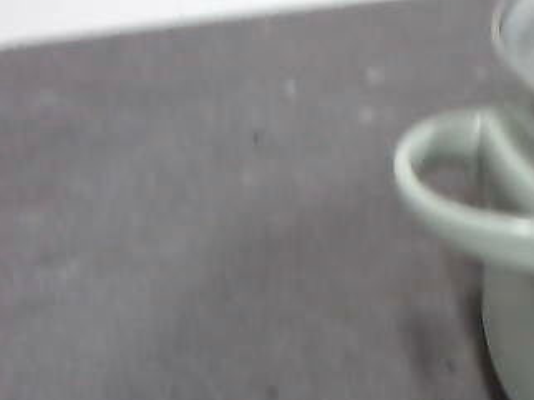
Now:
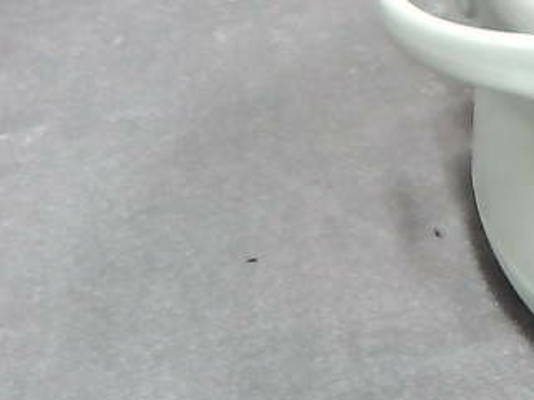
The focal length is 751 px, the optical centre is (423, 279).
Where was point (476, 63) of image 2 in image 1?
[486, 242]
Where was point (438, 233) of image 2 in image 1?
[451, 367]
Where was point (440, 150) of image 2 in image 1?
[450, 286]
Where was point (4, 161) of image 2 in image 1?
[41, 296]
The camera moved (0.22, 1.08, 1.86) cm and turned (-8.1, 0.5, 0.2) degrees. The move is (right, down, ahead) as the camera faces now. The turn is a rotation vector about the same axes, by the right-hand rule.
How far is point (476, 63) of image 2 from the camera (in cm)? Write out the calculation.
In image 1: (486, 242)
Lens distortion: small
With the camera's turn undone = (486, 242) rotated by (8.1, -0.5, -0.2) degrees = (480, 134)
Disparity in y = 134 − 63 = 71 px
Pixels from centre = 134 − 279 = -145 px
Depth = (focal length × move down − pixels from centre × move ahead) / disparity = (751 × 1.08 − (-145) × 1.86) / 71 = (811.08 − (-269.7)) / 71 = 1080.78 / 71 = 15.2 cm
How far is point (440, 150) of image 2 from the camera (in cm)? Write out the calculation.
In image 1: (450, 286)
Lens distortion: small
With the camera's turn undone = (450, 286) rotated by (8.1, -0.5, -0.2) degrees = (443, 179)
Disparity in y = 179 − 150 = 29 px
Pixels from centre = 179 − 279 = -100 px
Depth = (focal length × move down − pixels from centre × move ahead) / disparity = (751 × 1.08 − (-100) × 1.86) / 29 = (811.08 − (-186)) / 29 = 997.08 / 29 = 34.4 cm
